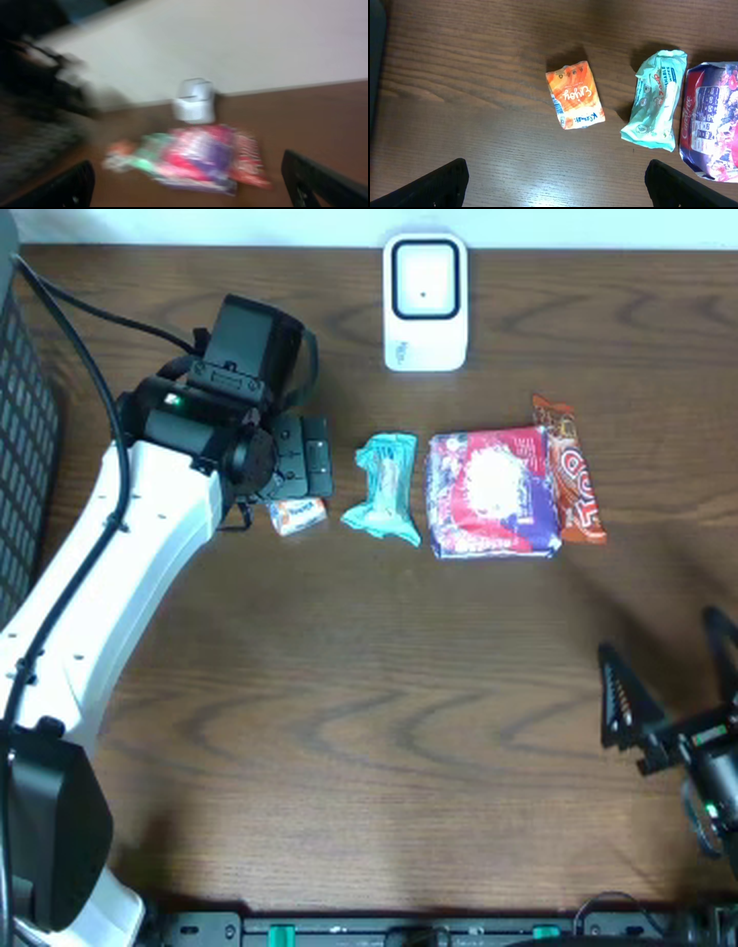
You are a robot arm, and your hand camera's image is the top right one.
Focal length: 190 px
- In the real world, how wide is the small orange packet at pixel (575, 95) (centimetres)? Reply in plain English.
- The true width of the small orange packet at pixel (575, 95) is 5.1cm.
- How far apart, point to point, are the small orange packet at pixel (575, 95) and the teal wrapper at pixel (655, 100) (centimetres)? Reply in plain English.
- The straight-line distance between the small orange packet at pixel (575, 95) and the teal wrapper at pixel (655, 100) is 9.0cm.
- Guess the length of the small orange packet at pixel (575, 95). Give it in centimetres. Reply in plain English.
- The longest measurement of the small orange packet at pixel (575, 95) is around 7.3cm.
